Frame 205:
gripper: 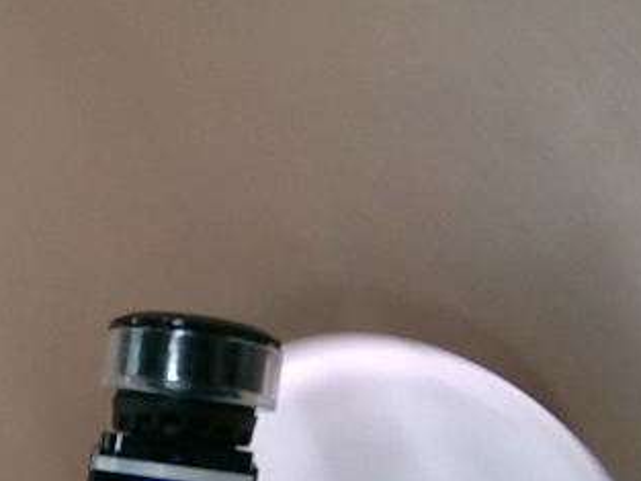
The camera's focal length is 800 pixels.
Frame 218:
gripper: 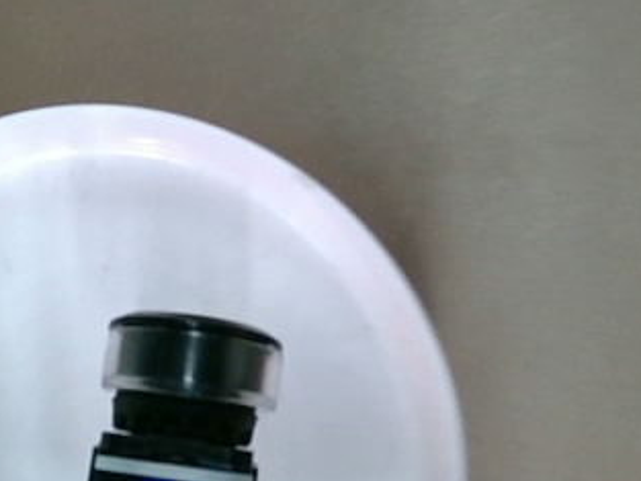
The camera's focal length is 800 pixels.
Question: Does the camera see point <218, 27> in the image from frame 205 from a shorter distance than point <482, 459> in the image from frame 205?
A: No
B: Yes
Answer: A: No

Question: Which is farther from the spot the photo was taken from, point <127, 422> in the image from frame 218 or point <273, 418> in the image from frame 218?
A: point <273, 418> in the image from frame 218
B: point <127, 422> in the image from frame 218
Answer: A: point <273, 418> in the image from frame 218

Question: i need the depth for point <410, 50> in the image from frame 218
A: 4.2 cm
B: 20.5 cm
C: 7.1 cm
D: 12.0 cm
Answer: B: 20.5 cm

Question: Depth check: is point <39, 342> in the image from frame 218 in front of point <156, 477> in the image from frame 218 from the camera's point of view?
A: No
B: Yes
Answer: A: No

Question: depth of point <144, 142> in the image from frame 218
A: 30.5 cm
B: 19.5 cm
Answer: B: 19.5 cm

